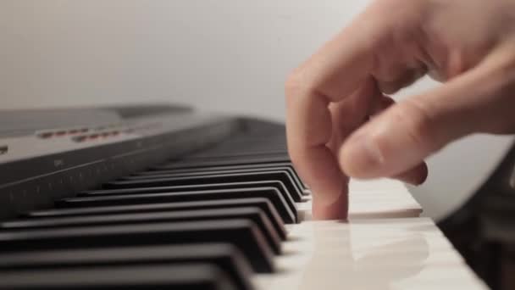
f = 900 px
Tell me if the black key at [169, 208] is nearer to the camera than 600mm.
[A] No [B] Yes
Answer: [B] Yes
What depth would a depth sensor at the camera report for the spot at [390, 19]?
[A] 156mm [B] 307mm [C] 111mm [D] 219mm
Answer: [B] 307mm
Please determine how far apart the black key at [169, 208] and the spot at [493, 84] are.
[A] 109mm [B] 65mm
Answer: [A] 109mm
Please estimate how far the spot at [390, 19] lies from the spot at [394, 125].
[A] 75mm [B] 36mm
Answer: [A] 75mm
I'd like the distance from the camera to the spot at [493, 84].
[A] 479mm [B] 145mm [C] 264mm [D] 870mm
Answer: [C] 264mm
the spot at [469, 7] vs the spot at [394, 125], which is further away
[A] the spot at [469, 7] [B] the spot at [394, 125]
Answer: [A] the spot at [469, 7]
